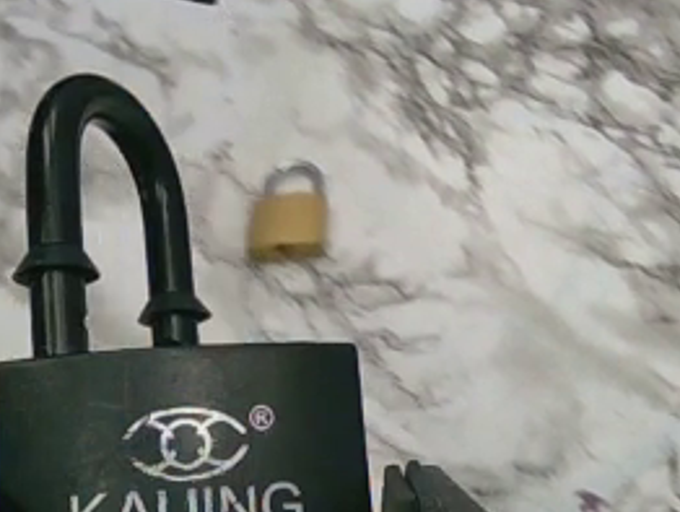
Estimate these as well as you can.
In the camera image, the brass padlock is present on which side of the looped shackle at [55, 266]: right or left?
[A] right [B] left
[A] right
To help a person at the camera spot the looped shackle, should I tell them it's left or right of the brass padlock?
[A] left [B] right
[A] left
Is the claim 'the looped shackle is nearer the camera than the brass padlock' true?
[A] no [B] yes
[B] yes
